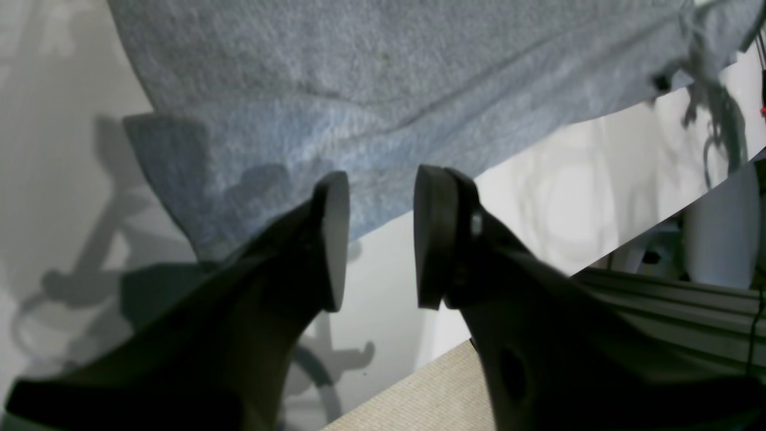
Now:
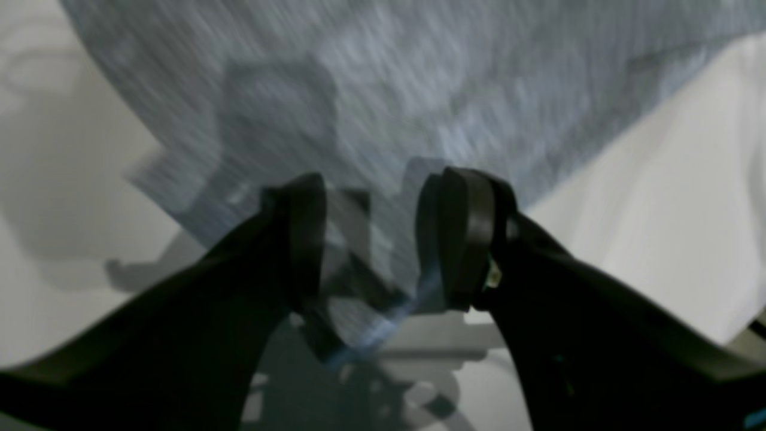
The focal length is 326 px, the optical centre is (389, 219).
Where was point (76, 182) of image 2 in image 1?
[59, 103]
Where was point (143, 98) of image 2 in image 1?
[138, 60]
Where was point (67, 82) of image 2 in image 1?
[79, 31]
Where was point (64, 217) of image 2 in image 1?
[37, 127]
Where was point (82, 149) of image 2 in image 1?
[74, 81]
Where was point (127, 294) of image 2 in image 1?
[73, 203]
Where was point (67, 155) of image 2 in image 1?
[59, 81]
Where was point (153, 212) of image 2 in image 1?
[119, 143]
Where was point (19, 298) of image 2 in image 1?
out of view
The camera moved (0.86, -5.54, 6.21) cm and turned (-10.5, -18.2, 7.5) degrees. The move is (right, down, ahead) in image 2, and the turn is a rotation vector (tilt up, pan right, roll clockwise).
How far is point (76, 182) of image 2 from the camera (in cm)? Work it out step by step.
Same point in image 1: (59, 103)
Lens distortion: small
Without the rotation = (59, 103) rotated by (10.5, 18.2, -7.5) degrees = (196, 98)
Disparity in x = 196 - 76 = 120 px
Pixels from centre = 196 - 389 = -193 px
Depth = (focal length * move right - pixels from centre * move ahead) / disparity = (326 * 0.86 - (-193) * 6.21) / 120 = (280.36 - (-1198.53)) / 120 = 1478.89 / 120 = 12.3 cm
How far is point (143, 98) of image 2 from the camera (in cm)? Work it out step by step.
Same point in image 1: (138, 60)
Lens distortion: small
Without the rotation = (138, 60) rotated by (10.5, 18.2, -7.5) degrees = (240, 42)
Disparity in x = 240 - 143 = 97 px
Pixels from centre = 240 - 389 = -149 px
Depth = (focal length * move right - pixels from centre * move ahead) / disparity = (326 * 0.86 - (-149) * 6.21) / 97 = (280.36 - (-925.29)) / 97 = 1205.65 / 97 = 12.4 cm
